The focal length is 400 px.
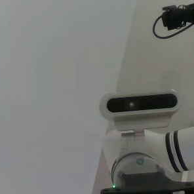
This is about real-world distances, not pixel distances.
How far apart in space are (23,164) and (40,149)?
0.163 ft

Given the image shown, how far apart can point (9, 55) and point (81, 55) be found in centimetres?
16.5

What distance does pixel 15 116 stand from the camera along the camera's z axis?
2.982 feet

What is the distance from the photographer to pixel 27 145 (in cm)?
90.9

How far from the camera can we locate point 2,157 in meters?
0.903

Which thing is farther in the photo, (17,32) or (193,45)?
(193,45)

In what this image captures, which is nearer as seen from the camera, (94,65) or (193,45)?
(94,65)

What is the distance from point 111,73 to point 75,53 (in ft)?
0.313

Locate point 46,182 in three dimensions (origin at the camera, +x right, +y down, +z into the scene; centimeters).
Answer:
(-11.3, 19.2, 91.1)

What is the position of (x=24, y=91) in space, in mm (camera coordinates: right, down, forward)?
(-165, -11, 912)

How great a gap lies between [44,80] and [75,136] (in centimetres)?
14.5

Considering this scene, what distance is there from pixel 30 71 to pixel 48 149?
0.185m

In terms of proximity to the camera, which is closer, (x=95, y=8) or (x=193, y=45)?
(x=95, y=8)

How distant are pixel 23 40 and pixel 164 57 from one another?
1.218 meters

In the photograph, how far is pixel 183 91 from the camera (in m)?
2.018

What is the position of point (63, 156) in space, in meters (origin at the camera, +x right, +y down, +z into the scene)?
(-0.077, 0.135, 0.917)

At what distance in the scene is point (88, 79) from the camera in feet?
3.038

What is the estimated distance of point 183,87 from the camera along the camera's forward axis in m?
2.021

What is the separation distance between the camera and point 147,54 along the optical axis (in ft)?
6.606

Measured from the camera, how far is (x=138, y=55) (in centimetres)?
201.1

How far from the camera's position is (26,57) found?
915 mm
